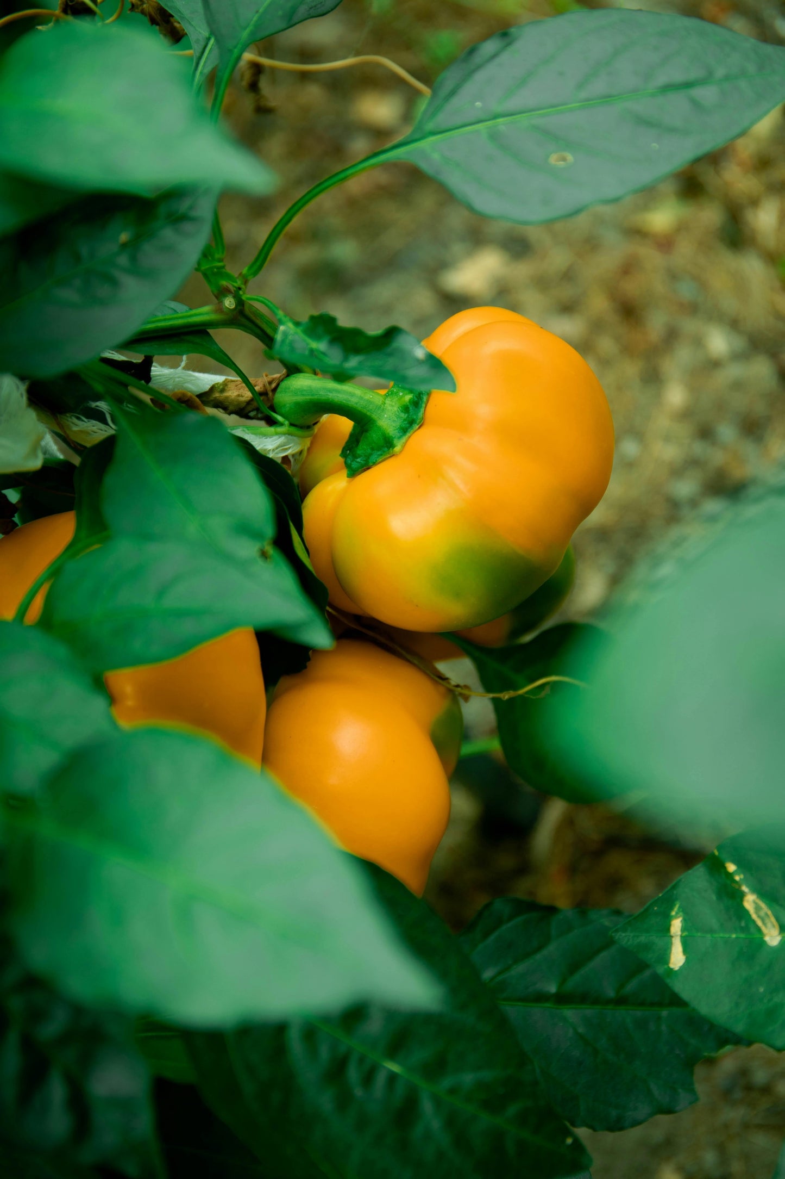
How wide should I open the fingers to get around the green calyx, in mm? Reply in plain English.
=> Probably around 22mm.
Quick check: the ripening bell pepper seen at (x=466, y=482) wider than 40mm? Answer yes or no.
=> Yes
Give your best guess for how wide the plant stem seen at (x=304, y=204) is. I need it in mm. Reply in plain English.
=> It's about 3mm across.
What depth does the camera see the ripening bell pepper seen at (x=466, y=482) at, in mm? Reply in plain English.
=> 283mm or so.
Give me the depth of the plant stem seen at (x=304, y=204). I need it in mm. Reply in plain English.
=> I'd estimate 291mm.
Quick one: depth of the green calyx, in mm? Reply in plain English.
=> 295mm or so.
